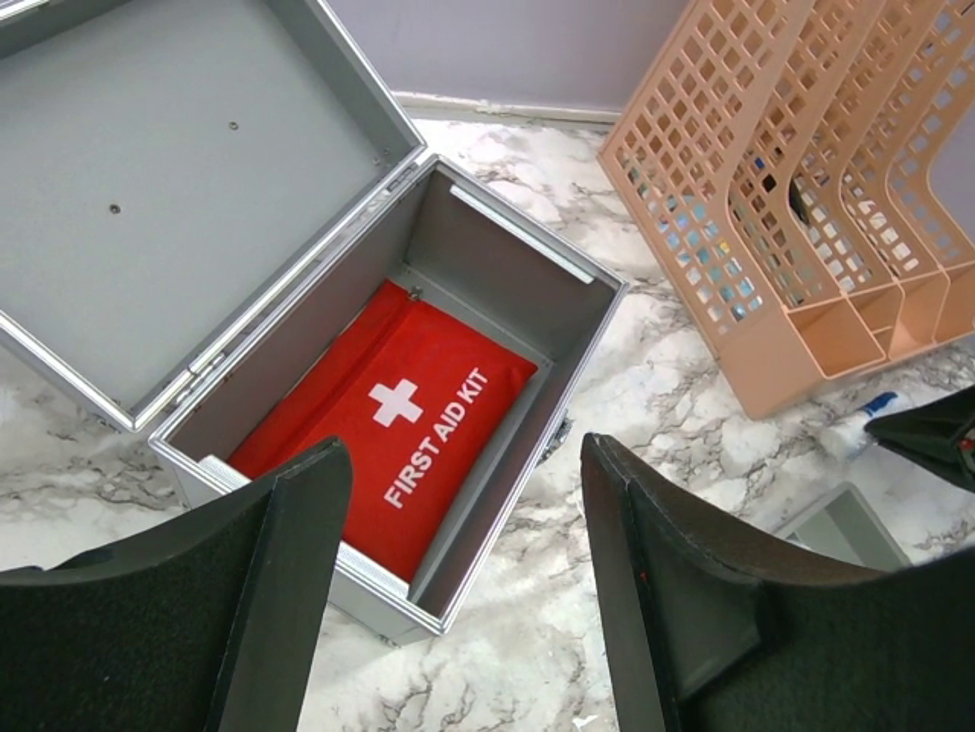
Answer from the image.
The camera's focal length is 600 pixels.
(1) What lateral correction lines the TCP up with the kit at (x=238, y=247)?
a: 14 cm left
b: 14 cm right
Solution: a
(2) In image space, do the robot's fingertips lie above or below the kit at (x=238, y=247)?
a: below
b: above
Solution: a
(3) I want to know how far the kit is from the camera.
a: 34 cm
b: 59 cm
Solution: a
